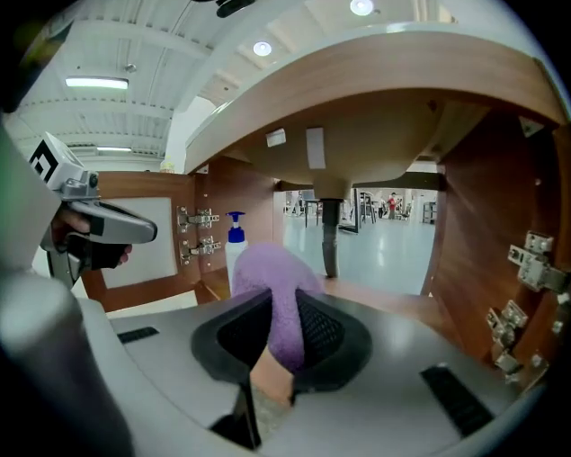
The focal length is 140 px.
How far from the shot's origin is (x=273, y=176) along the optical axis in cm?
30.5

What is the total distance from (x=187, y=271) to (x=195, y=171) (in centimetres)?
23.0

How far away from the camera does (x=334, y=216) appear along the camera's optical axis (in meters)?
0.26

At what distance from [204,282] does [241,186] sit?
29.3 centimetres

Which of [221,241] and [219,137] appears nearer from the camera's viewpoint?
[219,137]

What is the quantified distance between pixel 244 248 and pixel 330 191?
0.19 m

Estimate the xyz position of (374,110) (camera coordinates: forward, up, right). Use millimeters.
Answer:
(104, 132, 99)

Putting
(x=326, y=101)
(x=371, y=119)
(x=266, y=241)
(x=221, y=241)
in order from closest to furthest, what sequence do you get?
(x=326, y=101) → (x=371, y=119) → (x=221, y=241) → (x=266, y=241)

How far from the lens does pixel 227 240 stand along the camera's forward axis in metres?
0.38

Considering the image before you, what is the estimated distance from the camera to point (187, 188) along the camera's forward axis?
259 mm

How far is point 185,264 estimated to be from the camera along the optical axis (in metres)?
0.27

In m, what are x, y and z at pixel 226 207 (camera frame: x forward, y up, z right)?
(0.372, 0.061, -0.172)

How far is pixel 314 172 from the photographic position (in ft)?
0.71

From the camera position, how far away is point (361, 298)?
0.24 metres

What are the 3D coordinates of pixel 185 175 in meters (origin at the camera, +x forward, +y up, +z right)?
(0.250, 0.116, -0.222)

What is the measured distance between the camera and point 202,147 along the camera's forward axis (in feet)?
0.64

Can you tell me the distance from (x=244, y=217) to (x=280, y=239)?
0.702 ft

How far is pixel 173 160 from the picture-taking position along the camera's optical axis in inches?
85.52

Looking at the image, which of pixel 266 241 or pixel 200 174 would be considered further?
pixel 266 241

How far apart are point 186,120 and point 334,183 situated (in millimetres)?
3885

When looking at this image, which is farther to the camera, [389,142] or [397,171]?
[397,171]

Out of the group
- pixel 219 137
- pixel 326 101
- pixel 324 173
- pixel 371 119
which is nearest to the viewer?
pixel 326 101

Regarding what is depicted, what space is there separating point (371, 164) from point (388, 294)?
0.871 ft
